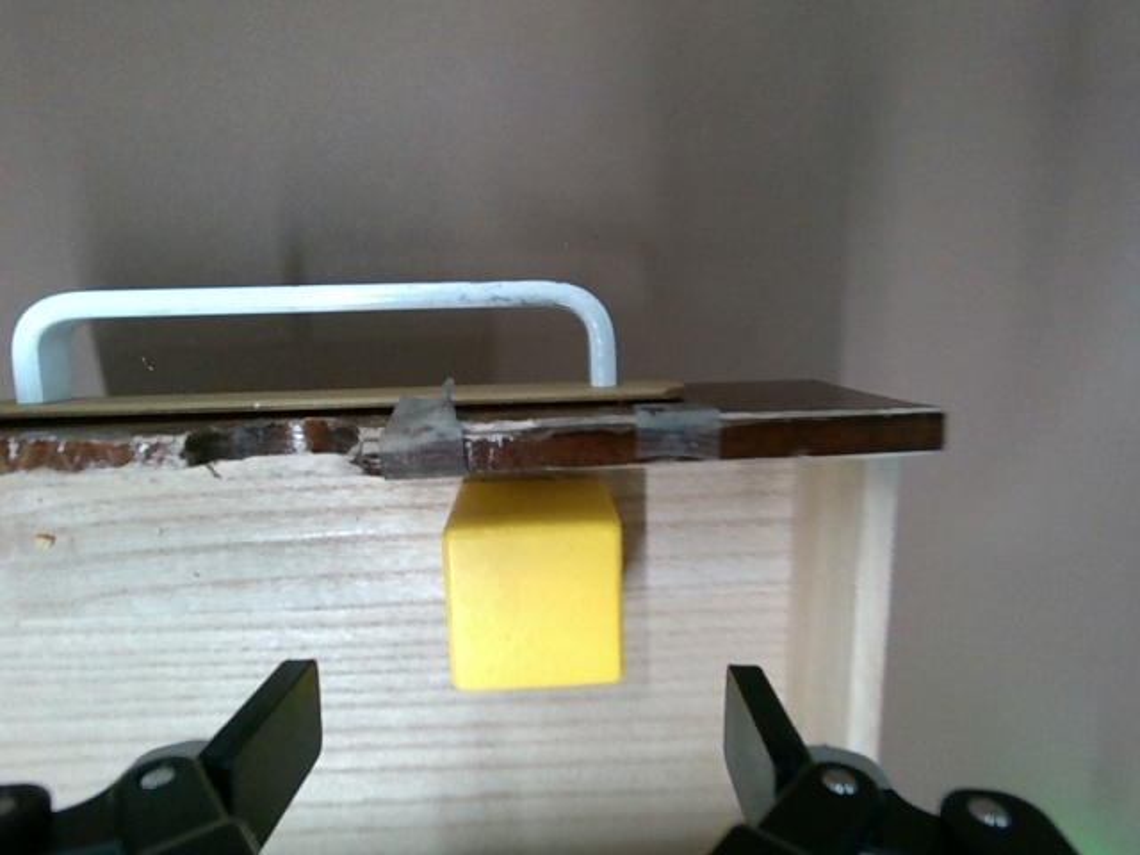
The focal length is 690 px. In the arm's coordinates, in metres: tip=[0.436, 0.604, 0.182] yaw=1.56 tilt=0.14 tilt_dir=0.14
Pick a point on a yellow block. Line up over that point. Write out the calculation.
Yellow block: at (531, 544)
Spot straight below the gripper: (532, 617)
Gap right in the image ≈ 0.000 m
Gap up in the image ≈ 0.021 m
Image right, in the arm's axes = (cos(yaw), sin(yaw)) = (cos(1.56), sin(1.56)) = (0.011, 1.000)
Image up, in the arm's axes = (-sin(yaw), cos(yaw)) = (-1.000, 0.011)
Move = gap right × image right + gap up × image up = 0.000 × (0.011, 1.000) + 0.021 × (-1.000, 0.011) = (-0.021, 0.000) m
Target = tip + move = (0.436, 0.604) + (-0.021, 0.000) = (0.415, 0.604) m
Distance to move = √((-0.021)² + 0.000²) = 0.021 m
Lined up to begin with (within 0.02 m)? 0.021 ≥ 0.02, so no
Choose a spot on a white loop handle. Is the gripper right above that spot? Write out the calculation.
White loop handle: at (41, 339)
Spot straight below the gripper: (532, 617)
Gap right in the image ≈ -0.134 m
Gap up in the image ≈ 0.077 m
Image right, in the arm's axes = (cos(yaw), sin(yaw)) = (cos(1.56), sin(1.56)) = (0.011, 1.000)
Image up, in the arm's axes = (-sin(yaw), cos(yaw)) = (-1.000, 0.011)
Move = gap right × image right + gap up × image up = -0.134 × (0.011, 1.000) + 0.077 × (-1.000, 0.011) = (-0.078, -0.133) m
Target = tip + move = (0.436, 0.604) + (-0.078, -0.133) = (0.358, 0.471) m
Distance to move = √((-0.078)² + (-0.133)²) = 0.154 m
Lined up (within 0.02 m)? 0.154 ≥ 0.02, so no
